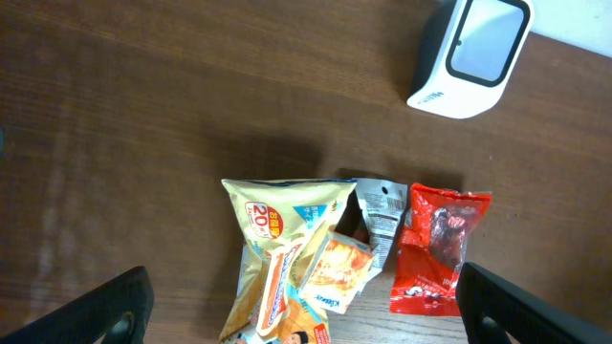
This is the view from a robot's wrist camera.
gripper close to the yellow snack bag near (288, 210): should it move right or left to line up?
left
What should the robot do to move the white barcode scanner near (476, 29) to where the yellow snack bag near (288, 210) is? Give the distances along the camera's left/right, up/down and forward/back.
left by 7.5 inches, down by 7.1 inches and back by 1.1 inches
